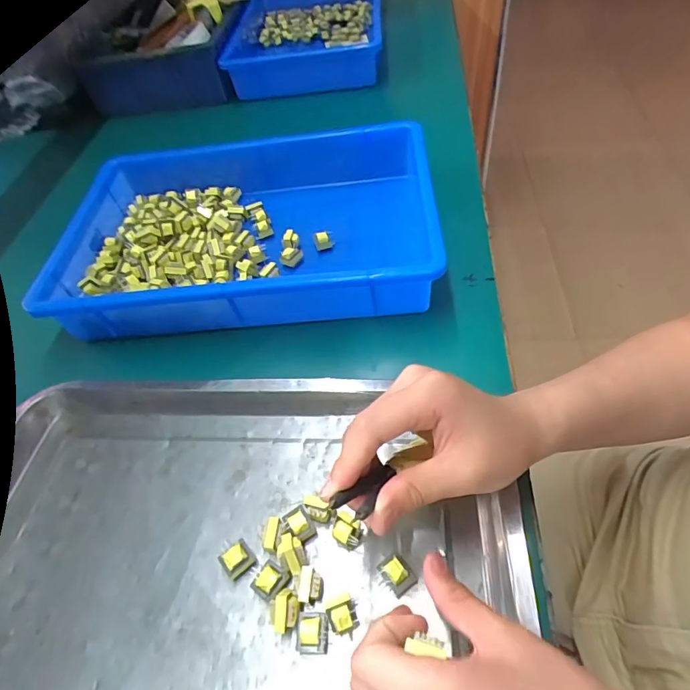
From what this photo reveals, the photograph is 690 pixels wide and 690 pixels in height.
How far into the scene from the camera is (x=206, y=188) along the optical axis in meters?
0.545

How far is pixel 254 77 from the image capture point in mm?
683

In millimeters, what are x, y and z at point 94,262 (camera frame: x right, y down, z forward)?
(-256, -84, 468)

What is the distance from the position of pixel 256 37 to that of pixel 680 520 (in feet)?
3.155

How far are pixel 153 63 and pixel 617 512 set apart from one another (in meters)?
0.834

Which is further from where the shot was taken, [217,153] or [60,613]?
[217,153]

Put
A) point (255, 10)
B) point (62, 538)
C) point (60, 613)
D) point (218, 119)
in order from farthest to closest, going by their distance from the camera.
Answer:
1. point (255, 10)
2. point (218, 119)
3. point (62, 538)
4. point (60, 613)

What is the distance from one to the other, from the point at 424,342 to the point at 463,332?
0.035 m

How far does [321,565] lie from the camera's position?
29.8cm

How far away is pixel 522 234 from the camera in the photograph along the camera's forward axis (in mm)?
1744

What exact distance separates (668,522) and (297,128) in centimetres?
74.4

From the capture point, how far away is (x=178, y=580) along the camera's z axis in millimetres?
298

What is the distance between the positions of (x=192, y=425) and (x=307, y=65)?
1.791 feet

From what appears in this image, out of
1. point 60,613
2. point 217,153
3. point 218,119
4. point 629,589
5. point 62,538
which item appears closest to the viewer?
point 60,613

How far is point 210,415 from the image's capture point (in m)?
0.370

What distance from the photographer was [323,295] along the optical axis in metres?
0.382

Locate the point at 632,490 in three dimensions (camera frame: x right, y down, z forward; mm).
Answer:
(259, 131, 413)

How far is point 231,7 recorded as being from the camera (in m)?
0.744

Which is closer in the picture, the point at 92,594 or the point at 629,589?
the point at 92,594

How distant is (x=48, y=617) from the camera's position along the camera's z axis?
0.943ft

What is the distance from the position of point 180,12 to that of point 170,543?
0.867m

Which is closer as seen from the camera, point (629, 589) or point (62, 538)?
point (62, 538)

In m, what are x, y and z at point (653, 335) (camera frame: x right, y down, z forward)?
(0.240, -0.007, 0.356)
